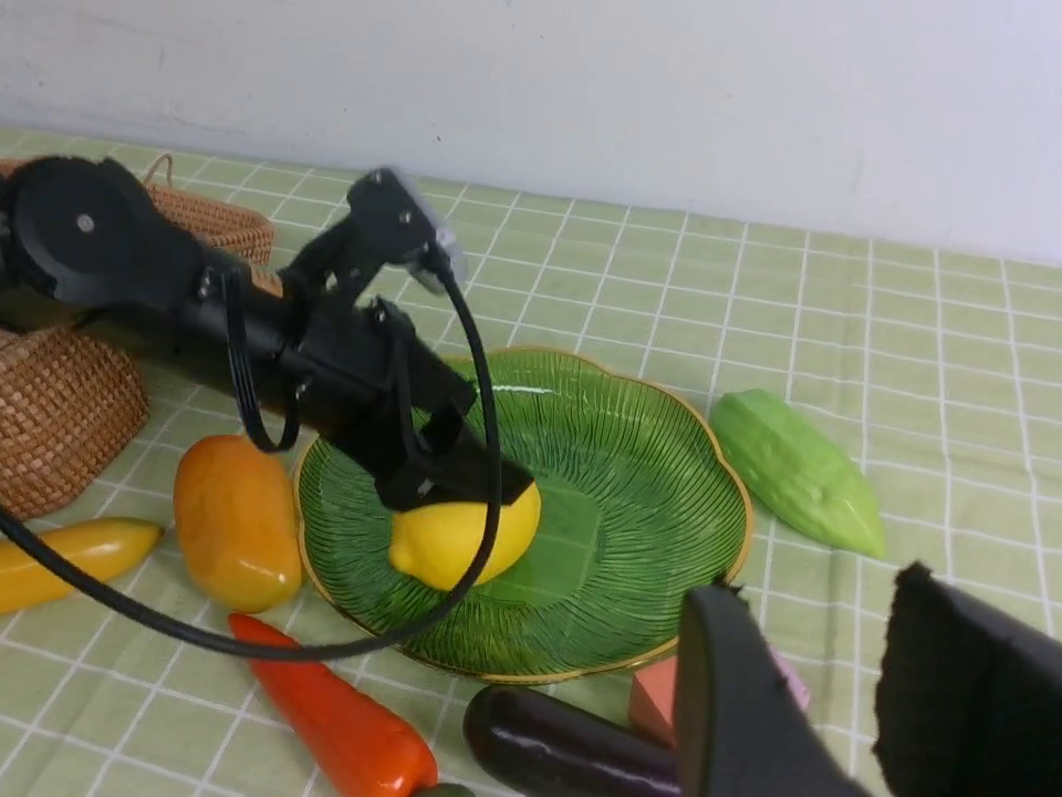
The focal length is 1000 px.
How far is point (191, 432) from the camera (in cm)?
66.5
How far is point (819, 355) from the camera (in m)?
0.702
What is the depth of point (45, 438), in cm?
57.2
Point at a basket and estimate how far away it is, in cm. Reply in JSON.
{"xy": [31, 400], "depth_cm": 55.1}
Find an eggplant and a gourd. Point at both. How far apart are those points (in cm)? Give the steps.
Eggplant: pixel (548, 748), depth ≈ 44.6 cm
Gourd: pixel (803, 477), depth ≈ 56.3 cm
Gap in the image plane ≈ 19.4 cm
Depth gap = 56.3 - 44.6 = 11.7 cm
Total distance = √(gap in the image plane² + depth gap²) = √(19.4² + 11.7²) = 22.7 cm
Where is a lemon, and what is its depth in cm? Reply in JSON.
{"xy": [434, 546], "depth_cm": 49.5}
